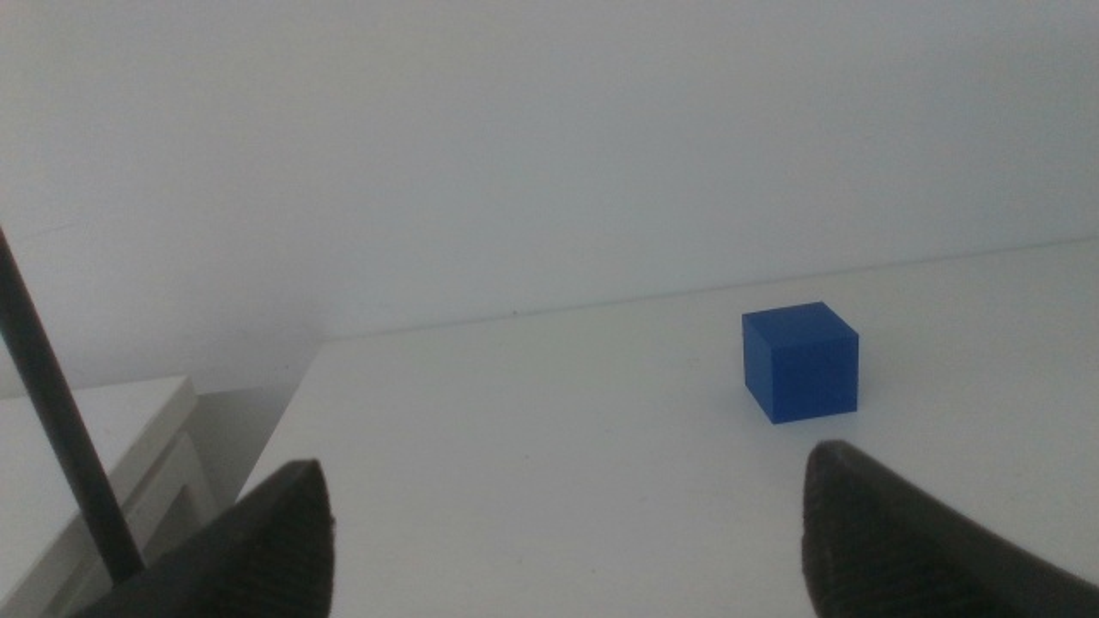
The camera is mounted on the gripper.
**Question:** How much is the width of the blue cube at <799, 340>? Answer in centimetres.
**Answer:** 6.3 centimetres

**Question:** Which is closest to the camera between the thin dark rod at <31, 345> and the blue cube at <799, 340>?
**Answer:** The thin dark rod

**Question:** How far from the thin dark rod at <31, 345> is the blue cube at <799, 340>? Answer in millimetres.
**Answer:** 383 millimetres

